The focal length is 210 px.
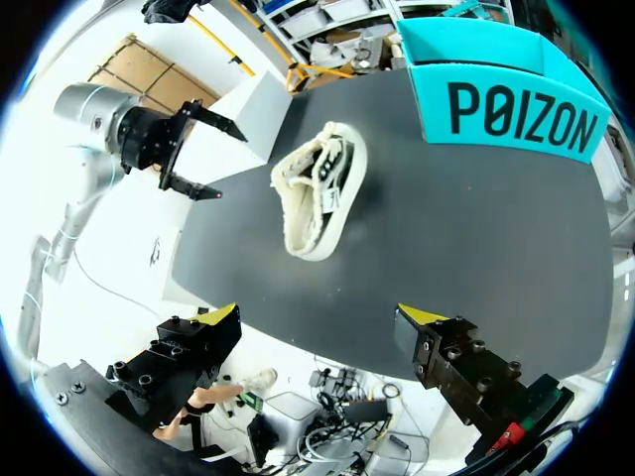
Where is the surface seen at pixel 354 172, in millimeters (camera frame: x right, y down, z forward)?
(57, -102, 324)

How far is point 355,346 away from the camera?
0.868 ft

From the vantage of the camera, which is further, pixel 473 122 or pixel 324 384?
pixel 324 384

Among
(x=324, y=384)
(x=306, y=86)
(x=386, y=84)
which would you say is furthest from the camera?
(x=306, y=86)

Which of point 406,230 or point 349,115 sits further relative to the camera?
point 349,115

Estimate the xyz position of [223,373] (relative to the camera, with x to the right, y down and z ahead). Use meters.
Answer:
(-0.780, 1.131, 1.316)

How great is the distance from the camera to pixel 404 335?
0.094 m

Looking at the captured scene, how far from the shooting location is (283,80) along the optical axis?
5.962ft

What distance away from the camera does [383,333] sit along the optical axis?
0.253m

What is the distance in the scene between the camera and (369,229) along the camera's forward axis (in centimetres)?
31.4

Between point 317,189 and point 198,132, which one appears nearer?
point 317,189

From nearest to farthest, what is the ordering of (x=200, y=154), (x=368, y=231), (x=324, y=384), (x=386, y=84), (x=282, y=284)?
(x=368, y=231) < (x=282, y=284) < (x=386, y=84) < (x=200, y=154) < (x=324, y=384)

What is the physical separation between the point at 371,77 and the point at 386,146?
28.3 centimetres

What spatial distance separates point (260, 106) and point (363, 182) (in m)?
0.365

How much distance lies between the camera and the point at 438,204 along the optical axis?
0.271 m

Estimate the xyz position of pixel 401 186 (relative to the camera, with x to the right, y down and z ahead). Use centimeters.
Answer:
(13.0, -7.7, 30.9)

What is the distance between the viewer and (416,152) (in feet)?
1.028

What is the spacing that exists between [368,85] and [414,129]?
22.3 cm

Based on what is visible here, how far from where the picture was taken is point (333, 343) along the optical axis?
28.1 centimetres

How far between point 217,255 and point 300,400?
893 mm

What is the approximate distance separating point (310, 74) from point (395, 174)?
99.69 inches

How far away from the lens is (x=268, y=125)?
1.641ft

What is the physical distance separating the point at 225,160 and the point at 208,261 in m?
0.277
